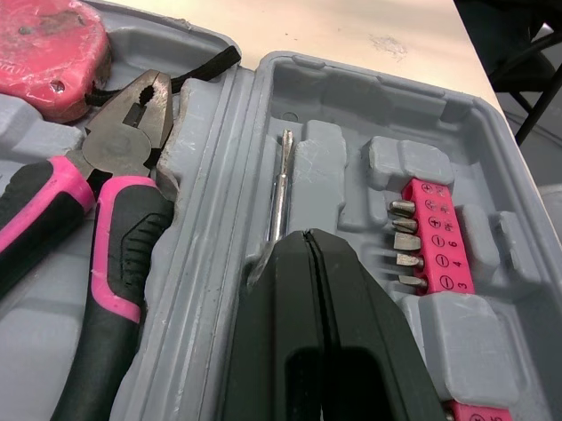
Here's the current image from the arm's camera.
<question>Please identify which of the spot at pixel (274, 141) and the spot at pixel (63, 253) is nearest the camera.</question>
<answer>spot at pixel (63, 253)</answer>
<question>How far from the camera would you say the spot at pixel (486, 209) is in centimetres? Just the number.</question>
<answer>14.2</answer>
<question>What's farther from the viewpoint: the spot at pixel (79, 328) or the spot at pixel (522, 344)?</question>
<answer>spot at pixel (522, 344)</answer>
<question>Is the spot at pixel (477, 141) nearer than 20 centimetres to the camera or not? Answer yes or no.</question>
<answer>yes</answer>
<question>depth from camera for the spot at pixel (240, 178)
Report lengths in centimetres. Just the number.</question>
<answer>12.1</answer>
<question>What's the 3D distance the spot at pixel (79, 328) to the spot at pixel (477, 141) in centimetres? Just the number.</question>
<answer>17.4</answer>
